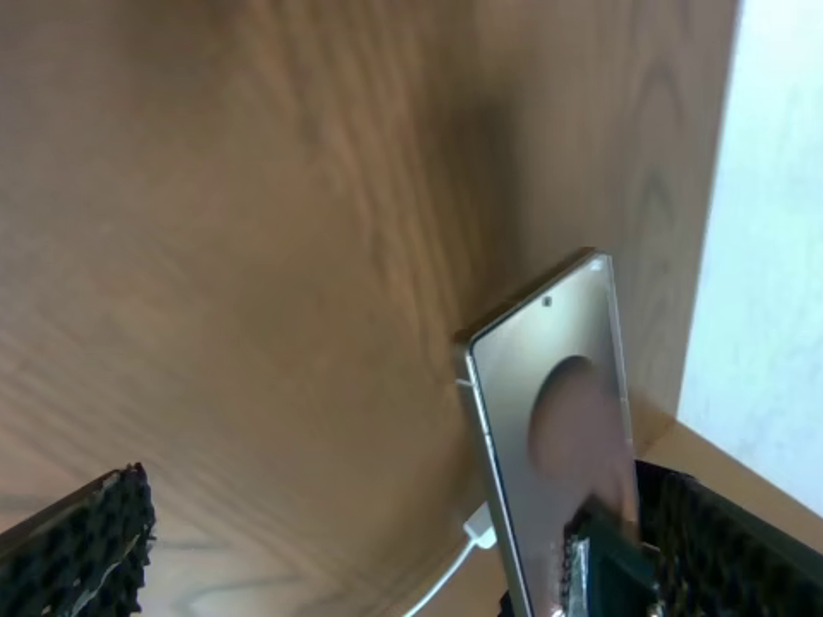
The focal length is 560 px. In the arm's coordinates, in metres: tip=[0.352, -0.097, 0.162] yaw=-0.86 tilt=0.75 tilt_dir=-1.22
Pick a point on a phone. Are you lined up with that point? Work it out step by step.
Phone: at (540, 376)
Going straight down, the gripper lands at: (95, 162)
Offset right in the image ≈ 0.080 m
Offset up in the image ≈ -0.048 m
Image right, in the arm's axes = (cos(yaw), sin(yaw)) = (cos(-0.86), sin(-0.86)) = (0.652, -0.758)
Image up, in the arm's axes = (-sin(yaw), cos(yaw)) = (0.758, 0.652)
Move = offset right * image right + offset up * image up = 0.080 * (0.652, -0.758) + (-0.048) * (0.758, 0.652) = (0.016, -0.092) m
Goal = tip + move = (0.352, -0.097) + (0.016, -0.092) = (0.368, -0.189) m
Length of the move = sqrt(0.016^2 + (-0.092)^2) = 0.093 m
Lined up (within 0.02 m)? 0.093 >= 0.02, so no
